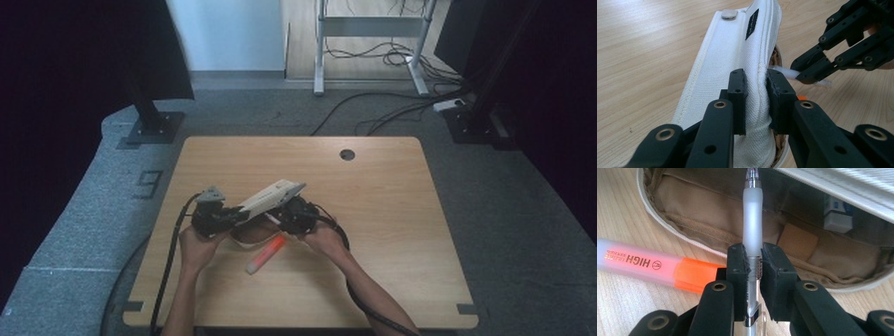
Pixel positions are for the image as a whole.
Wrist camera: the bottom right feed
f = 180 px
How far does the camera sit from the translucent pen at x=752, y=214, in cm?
Approximately 9.6 cm.
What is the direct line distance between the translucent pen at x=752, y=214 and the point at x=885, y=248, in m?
Approximately 0.117 m.
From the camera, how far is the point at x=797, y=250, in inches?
Approximately 5.5 in.
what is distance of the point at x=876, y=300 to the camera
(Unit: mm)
Approximately 139 mm.
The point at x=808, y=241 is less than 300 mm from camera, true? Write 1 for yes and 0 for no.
1
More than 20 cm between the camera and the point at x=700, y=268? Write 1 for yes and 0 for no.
0
